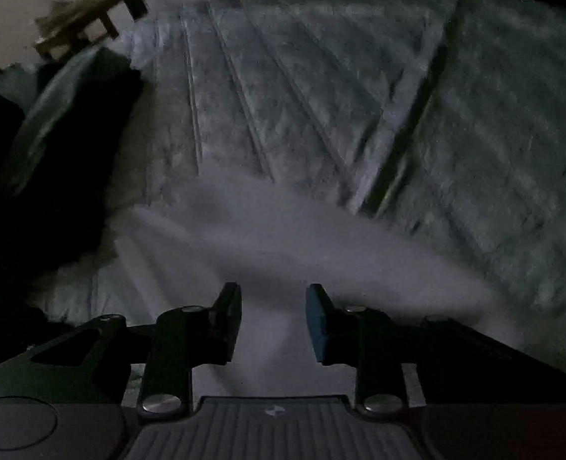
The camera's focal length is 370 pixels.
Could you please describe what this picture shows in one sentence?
In a dimly lit scene, a black two-fingered gripper is held over a smooth grey cloth lying on a grey surface marked with lines.

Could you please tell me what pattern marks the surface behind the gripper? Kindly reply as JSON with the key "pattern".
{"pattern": "long, roughly parallel lines"}

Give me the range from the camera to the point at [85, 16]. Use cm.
113.2

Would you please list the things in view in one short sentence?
I can see a black gripper, a plain grey cloth, a lined grey surface, a dark shape at the left and part of something brown and wooden at the top left.

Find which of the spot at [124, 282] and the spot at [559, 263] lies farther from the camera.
spot at [124, 282]

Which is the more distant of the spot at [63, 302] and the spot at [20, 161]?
spot at [20, 161]

